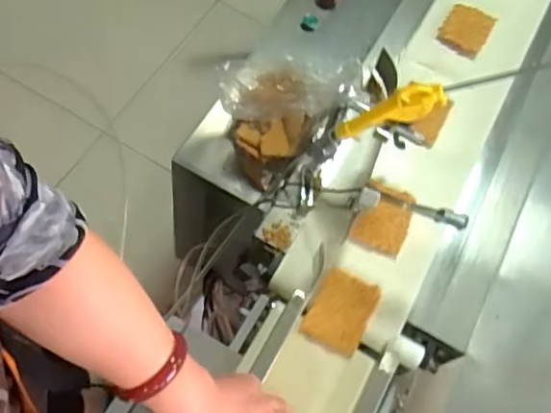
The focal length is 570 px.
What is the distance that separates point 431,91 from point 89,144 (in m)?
1.102

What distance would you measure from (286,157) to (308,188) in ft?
0.295

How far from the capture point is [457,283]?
72.0 centimetres

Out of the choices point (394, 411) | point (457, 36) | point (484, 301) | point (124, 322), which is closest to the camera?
point (124, 322)

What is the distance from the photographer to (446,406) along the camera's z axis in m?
0.663

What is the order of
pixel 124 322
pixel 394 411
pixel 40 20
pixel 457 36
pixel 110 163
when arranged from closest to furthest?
pixel 124 322
pixel 394 411
pixel 457 36
pixel 110 163
pixel 40 20

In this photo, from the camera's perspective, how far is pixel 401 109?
629mm

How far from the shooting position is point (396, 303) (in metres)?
0.677

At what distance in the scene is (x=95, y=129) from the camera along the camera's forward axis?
1.488 metres

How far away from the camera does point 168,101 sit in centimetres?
151.8

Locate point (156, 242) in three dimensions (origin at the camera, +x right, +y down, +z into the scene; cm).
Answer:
(-33.6, 10.2, 159.2)

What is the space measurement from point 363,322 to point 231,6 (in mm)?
1320

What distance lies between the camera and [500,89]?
2.695 feet

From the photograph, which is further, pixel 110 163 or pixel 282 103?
pixel 110 163

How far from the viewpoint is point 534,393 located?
69.5 centimetres

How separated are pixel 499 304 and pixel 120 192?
109.1 cm

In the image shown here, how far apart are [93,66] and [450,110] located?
1397 mm

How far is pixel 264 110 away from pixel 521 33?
0.466 meters

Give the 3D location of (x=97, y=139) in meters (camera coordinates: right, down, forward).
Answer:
(-0.472, -0.177, 1.495)

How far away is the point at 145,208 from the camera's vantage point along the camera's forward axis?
5.127ft

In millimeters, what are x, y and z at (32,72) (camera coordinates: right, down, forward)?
(-622, -343, 1434)

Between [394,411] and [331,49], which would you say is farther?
[331,49]

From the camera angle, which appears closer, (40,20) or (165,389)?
(165,389)
